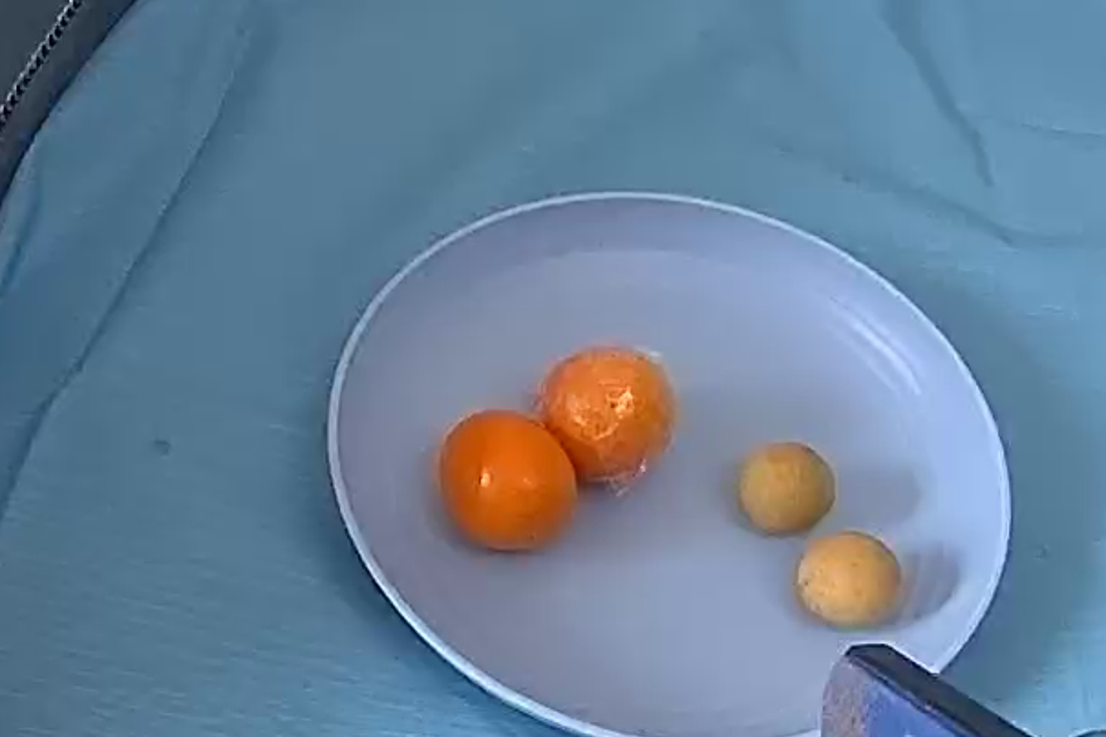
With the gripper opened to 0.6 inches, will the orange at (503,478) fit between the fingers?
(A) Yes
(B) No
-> (B) No
